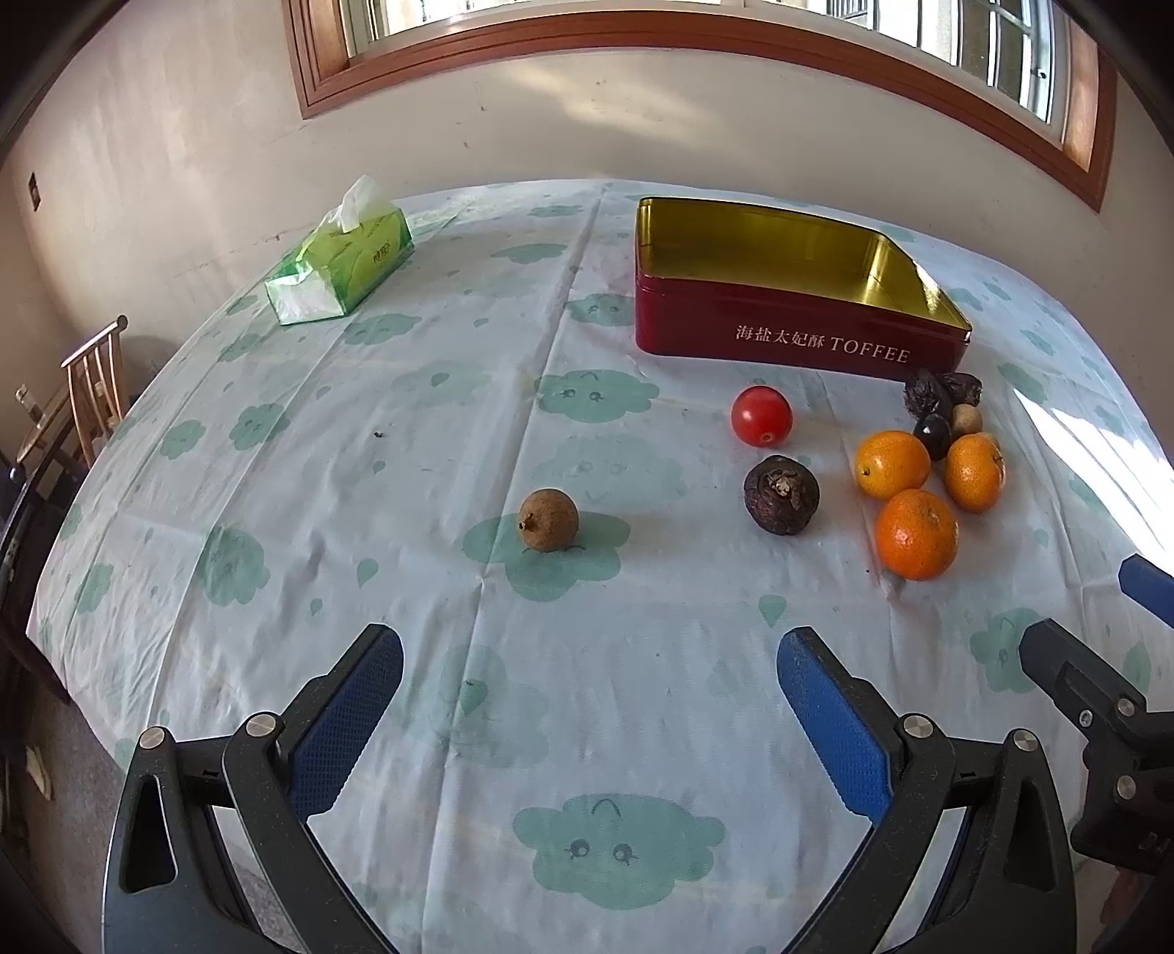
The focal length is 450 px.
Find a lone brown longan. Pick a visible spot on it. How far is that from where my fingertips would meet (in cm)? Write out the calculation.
Where the fingertips would meet: pixel (588, 614), depth ≈ 13.1 cm
Lone brown longan: pixel (549, 519), depth ≈ 17.3 cm
Ahead = object depth - fingertip depth = 17.3 - 13.1 = 4.2 cm
Right of the fingertips ≈ -1.5 cm
Down from the fingertips ≈ -2.6 cm
Distance = √(ahead² + right² + down²) = √(4.2² + (-1.5)² + (-2.6)²) = 5.2 cm
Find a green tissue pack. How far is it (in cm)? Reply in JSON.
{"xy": [340, 263], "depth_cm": 30.6}
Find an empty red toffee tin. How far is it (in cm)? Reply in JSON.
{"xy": [800, 335], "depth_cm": 23.2}
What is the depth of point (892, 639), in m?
0.15
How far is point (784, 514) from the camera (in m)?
0.17
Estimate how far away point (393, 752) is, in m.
0.14
